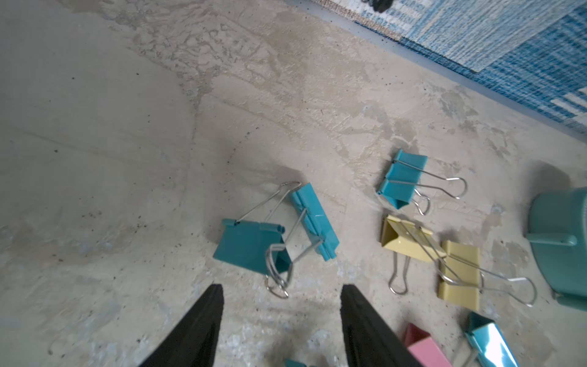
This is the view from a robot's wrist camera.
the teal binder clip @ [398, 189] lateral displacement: right by 4in
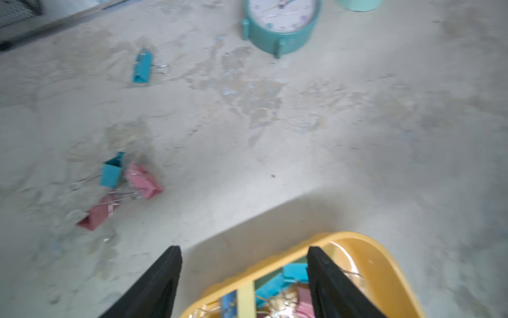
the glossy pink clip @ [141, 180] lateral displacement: left by 6in
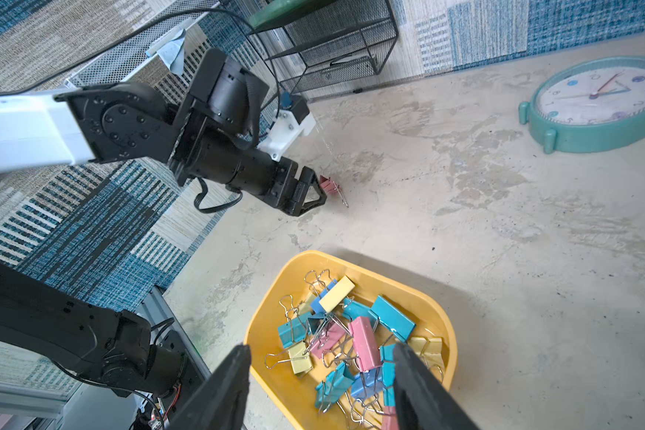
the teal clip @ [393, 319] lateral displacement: right by 3in
